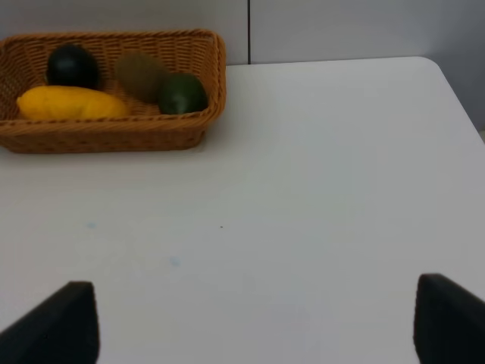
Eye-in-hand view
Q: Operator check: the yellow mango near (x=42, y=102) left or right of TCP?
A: Left
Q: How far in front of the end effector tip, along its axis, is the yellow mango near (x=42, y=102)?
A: 0.385m
